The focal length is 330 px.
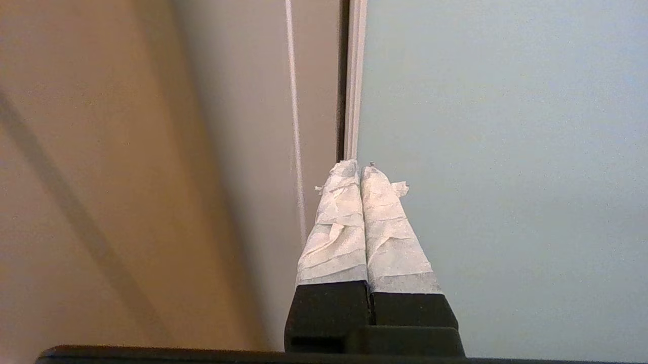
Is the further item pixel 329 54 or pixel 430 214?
pixel 430 214

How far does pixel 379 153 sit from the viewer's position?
0.44 m

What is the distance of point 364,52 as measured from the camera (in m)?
0.37

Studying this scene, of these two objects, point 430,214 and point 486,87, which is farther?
point 430,214

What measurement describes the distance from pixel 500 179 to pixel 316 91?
10.22 inches

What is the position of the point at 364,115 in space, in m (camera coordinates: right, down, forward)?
(0.052, -0.089, 0.416)

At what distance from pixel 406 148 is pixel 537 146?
0.515 feet

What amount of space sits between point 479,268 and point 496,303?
103mm

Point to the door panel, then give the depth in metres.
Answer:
(506, 152), 0.405 metres

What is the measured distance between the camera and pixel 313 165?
0.45 metres

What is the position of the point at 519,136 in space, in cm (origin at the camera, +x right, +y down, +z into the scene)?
(23.7, -6.0, 39.8)

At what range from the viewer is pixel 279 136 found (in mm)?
436

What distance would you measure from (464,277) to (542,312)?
0.16 m

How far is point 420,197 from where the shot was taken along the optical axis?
47.1 centimetres

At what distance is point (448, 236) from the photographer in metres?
0.50

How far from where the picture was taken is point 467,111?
387 millimetres

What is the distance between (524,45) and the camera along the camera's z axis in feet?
1.19
